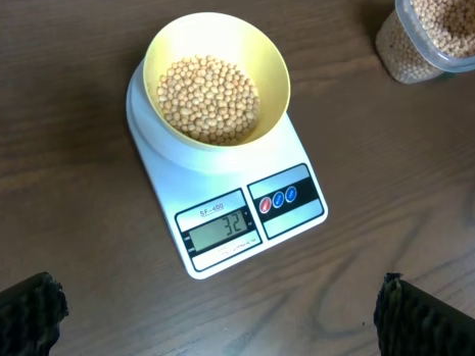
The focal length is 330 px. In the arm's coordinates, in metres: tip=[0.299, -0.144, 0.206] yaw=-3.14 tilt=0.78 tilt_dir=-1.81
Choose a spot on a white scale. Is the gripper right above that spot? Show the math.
White scale: at (239, 196)
Spot straight below the gripper: (166, 286)
Error right in the image ≈ 0.060 m
Error up in the image ≈ 0.080 m
Image right, in the arm's axes = (cos(yaw), sin(yaw)) = (cos(-3.14), sin(-3.14)) = (-1.000, -0.002)
Image up, in the arm's axes = (-sin(yaw), cos(yaw)) = (0.002, -1.000)
Move = error right × image right + error up × image up = 0.060 × (-1.000, -0.002) + 0.080 × (0.002, -1.000) = (-0.060, -0.080) m
Target = tip + move = (0.299, -0.144) + (-0.060, -0.080) = (0.239, -0.224) m
Length of the move = √((-0.060)² + (-0.080)²) = 0.100 m
Lined up (within 0.02 m)? 0.100 ≥ 0.02, so no
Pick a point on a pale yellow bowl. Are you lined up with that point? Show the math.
Pale yellow bowl: at (207, 33)
Spot straight below the gripper: (166, 286)
Error right in the image ≈ 0.016 m
Error up in the image ≈ 0.208 m
Image right, in the arm's axes = (cos(yaw), sin(yaw)) = (cos(-3.14), sin(-3.14)) = (-1.000, -0.002)
Image up, in the arm's axes = (-sin(yaw), cos(yaw)) = (0.002, -1.000)
Move = error right × image right + error up × image up = 0.016 × (-1.000, -0.002) + 0.208 × (0.002, -1.000) = (-0.016, -0.208) m
Target = tip + move = (0.299, -0.144) + (-0.016, -0.208) = (0.283, -0.352) m
Length of the move = √((-0.016)² + (-0.208)²) = 0.209 m
Lined up (within 0.02 m)? 0.209 ≥ 0.02, so no
